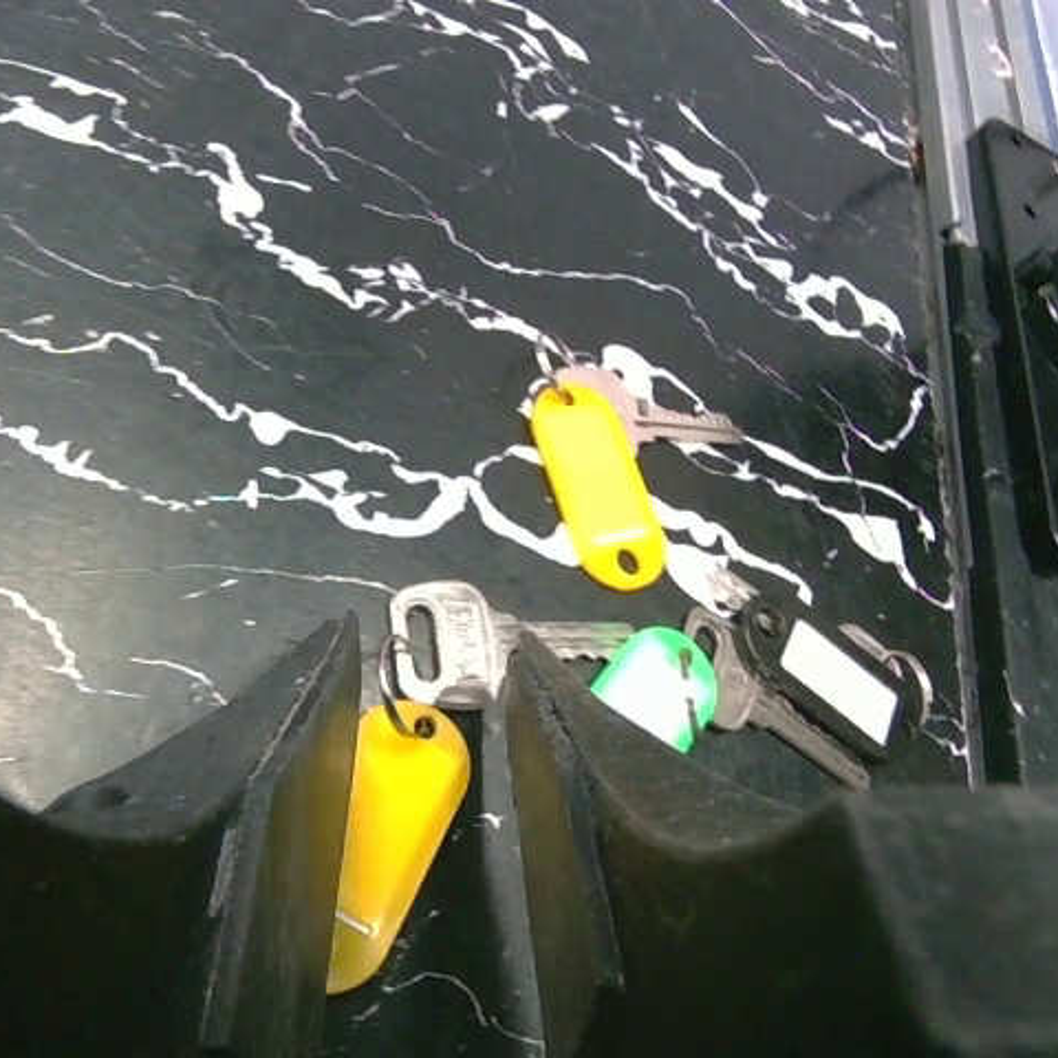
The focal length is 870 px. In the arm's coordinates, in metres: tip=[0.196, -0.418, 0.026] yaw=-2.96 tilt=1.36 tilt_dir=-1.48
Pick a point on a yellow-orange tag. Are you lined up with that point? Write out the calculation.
Yellow-orange tag: pixel (395, 821)
Going straight down, the gripper lands at: (408, 656)
Error right in the picture ≈ -0.002 m
Error up in the picture ≈ -0.029 m
Picture right, in the arm's axes = (cos(yaw), sin(yaw)) = (cos(-2.96), sin(-2.96)) = (-0.984, -0.181)
Picture up, in the arm's axes = (-sin(yaw), cos(yaw)) = (0.181, -0.984)
Move = error right * picture right + error up * picture up = -0.002 * (-0.984, -0.181) + (-0.029) * (0.181, -0.984) = (-0.003, 0.029) m
Target = tip + move = (0.196, -0.418) + (-0.003, 0.029) = (0.193, -0.389) m
Length of the move = sqrt((-0.003)^2 + 0.029^2) = 0.029 m
Lined up (within 0.02 m)? 0.029 >= 0.02, so no
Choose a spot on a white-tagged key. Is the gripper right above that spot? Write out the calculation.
White-tagged key: pixel (840, 679)
Going straight down, the gripper lands at: (408, 656)
Error right in the picture ≈ 0.100 m
Error up in the picture ≈ 0.007 m, after correcting for the viewing angle (in raw pixels, the point is below the landing spot)
Picture right, in the arm's axes = (cos(yaw), sin(yaw)) = (cos(-2.96), sin(-2.96)) = (-0.984, -0.181)
Picture up, in the arm's axes = (-sin(yaw), cos(yaw)) = (0.181, -0.984)
Move = error right * picture right + error up * picture up = 0.100 * (-0.984, -0.181) + 0.007 * (0.181, -0.984) = (-0.097, -0.025) m
Target = tip + move = (0.196, -0.418) + (-0.097, -0.025) = (0.099, -0.443) m
Length of the move = sqrt((-0.097)^2 + (-0.025)^2) = 0.100 m
Lined up (within 0.02 m)? 0.100 >= 0.02, so no
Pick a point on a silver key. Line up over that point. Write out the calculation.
Silver key: pixel (455, 642)
Going straight down, the gripper lands at: (408, 656)
Error right in the picture ≈ 0.009 m
Error up in the picture ≈ 0.003 m
Picture right, in the arm's axes = (cos(yaw), sin(yaw)) = (cos(-2.96), sin(-2.96)) = (-0.984, -0.181)
Picture up, in the arm's axes = (-sin(yaw), cos(yaw)) = (0.181, -0.984)
Move = error right * picture right + error up * picture up = 0.009 * (-0.984, -0.181) + 0.003 * (0.181, -0.984) = (-0.008, -0.005) m
Target = tip + move = (0.196, -0.418) + (-0.008, -0.005) = (0.188, -0.423) m
Length of the move = sqrt((-0.008)^2 + (-0.005)^2) = 0.009 m
Lined up before moving (within 0.02 m)? 0.009 < 0.02, so yes
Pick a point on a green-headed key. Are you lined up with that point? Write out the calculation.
Green-headed key: pixel (653, 679)
Going straight down, the gripper lands at: (408, 656)
Error right in the picture ≈ 0.049 m
Error up in the picture ≈ 0.000 m
Picture right, in the arm's axes = (cos(yaw), sin(yaw)) = (cos(-2.96), sin(-2.96)) = (-0.984, -0.181)
Picture up, in the arm's axes = (-sin(yaw), cos(yaw)) = (0.181, -0.984)
Move = error right * picture right + error up * picture up = 0.049 * (-0.984, -0.181) + 0.000 * (0.181, -0.984) = (-0.048, -0.009) m
Target = tip + move = (0.196, -0.418) + (-0.048, -0.009) = (0.148, -0.427) m
Length of the move = sqrt((-0.048)^2 + (-0.009)^2) = 0.049 m
Lined up (within 0.02 m)? 0.049 >= 0.02, so no
